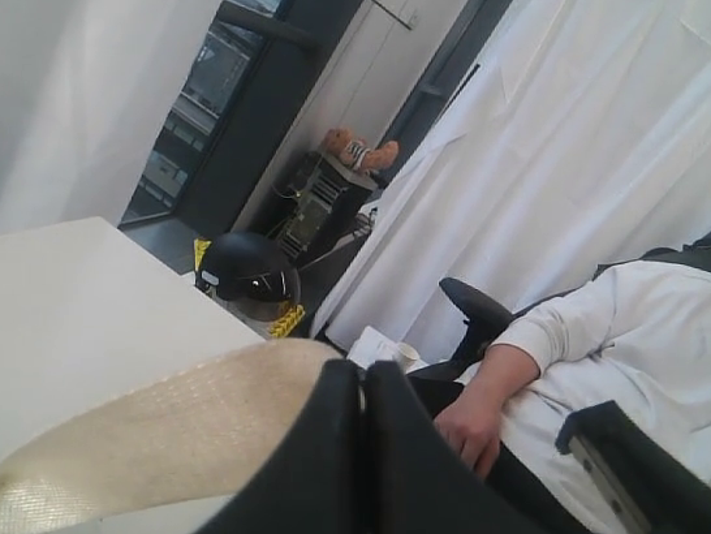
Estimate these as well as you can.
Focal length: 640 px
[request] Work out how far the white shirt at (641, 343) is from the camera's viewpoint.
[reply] ~0.996 meters
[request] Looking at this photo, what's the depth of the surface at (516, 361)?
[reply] ~1.006 meters
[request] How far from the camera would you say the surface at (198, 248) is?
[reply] ~2.171 meters
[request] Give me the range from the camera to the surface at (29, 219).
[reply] ~0.650 meters
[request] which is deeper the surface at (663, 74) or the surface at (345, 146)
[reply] the surface at (345, 146)
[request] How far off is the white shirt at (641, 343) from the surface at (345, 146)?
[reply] ~1.688 meters
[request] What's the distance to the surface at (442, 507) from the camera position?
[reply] ~0.072 meters
